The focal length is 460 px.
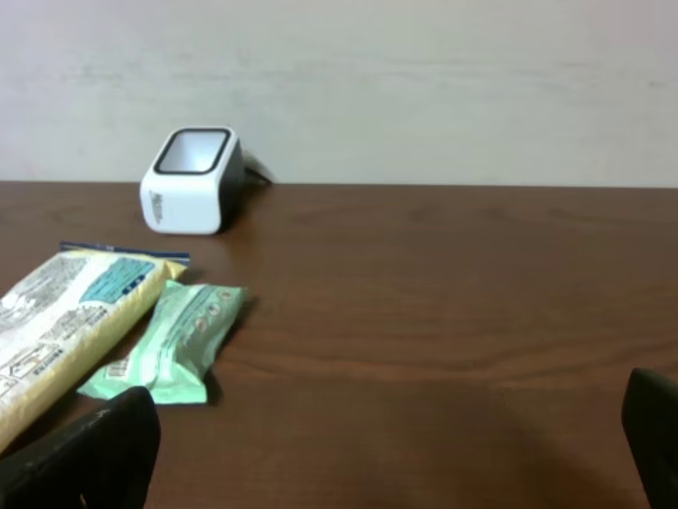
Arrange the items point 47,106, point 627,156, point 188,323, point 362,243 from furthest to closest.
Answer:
point 47,106, point 627,156, point 362,243, point 188,323

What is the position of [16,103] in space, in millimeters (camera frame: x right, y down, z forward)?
(-412, -193, 620)

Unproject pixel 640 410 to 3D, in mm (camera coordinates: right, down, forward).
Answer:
(59, 31, 85)

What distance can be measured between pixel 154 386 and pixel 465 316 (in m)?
0.226

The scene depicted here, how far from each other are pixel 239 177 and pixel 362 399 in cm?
33.2

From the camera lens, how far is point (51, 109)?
615 mm

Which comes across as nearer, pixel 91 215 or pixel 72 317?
pixel 72 317

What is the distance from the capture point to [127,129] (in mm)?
611

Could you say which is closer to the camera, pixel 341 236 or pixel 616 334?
pixel 616 334

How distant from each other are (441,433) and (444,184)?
14.89 inches

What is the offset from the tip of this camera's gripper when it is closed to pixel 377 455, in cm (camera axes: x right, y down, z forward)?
(1.4, 8.0, 16.5)

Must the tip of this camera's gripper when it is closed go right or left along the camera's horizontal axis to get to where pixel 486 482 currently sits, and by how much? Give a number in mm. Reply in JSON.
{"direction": "right", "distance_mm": 71}

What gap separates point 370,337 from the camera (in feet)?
1.136

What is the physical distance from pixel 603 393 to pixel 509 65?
0.373 meters

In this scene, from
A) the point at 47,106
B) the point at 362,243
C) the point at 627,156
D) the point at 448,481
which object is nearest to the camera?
the point at 448,481

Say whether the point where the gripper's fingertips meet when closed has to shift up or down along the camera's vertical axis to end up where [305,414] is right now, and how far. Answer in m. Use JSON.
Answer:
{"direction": "down", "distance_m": 0.066}

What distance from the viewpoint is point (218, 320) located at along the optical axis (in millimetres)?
341

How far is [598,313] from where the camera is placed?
346 millimetres

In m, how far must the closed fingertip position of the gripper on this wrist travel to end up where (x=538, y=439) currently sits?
0.208

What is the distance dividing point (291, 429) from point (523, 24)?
46.4cm

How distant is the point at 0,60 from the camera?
59.5cm

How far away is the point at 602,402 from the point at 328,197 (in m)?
0.383

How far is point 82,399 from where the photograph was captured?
308mm

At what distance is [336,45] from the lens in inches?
20.39

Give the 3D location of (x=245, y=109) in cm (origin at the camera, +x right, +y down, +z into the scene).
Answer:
(-11.4, -17.7, 57.2)

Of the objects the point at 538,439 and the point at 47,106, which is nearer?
the point at 538,439

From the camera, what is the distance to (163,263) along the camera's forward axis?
393 millimetres
